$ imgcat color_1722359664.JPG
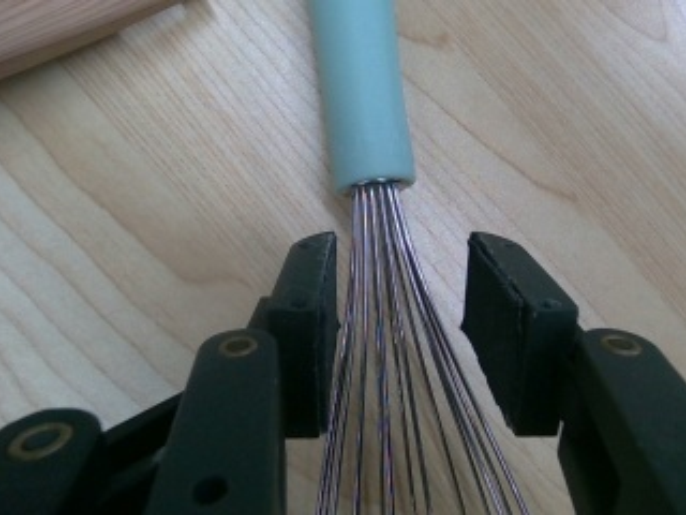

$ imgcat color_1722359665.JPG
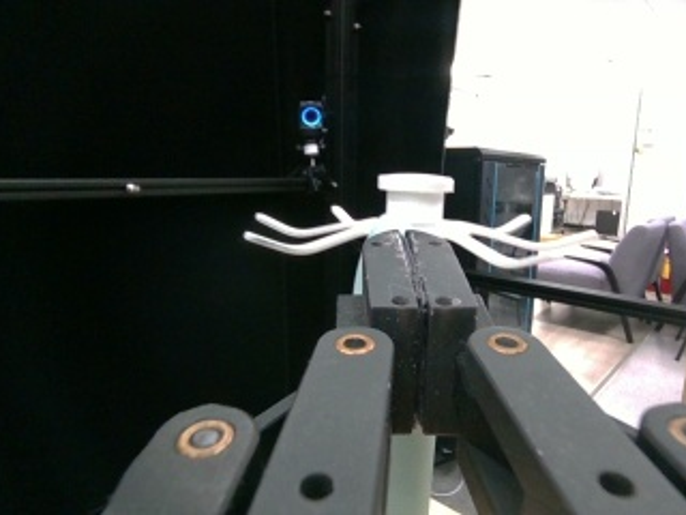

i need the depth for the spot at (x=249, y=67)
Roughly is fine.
124cm.
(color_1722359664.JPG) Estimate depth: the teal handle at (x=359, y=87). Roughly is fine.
11cm.
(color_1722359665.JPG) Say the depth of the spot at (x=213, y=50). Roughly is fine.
117cm.
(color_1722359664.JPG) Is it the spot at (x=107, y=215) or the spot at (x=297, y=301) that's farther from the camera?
The spot at (x=107, y=215).
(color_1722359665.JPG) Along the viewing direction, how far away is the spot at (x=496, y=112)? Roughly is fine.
437cm.
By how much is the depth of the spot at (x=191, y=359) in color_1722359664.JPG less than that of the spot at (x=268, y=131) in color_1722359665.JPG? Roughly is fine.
117cm.
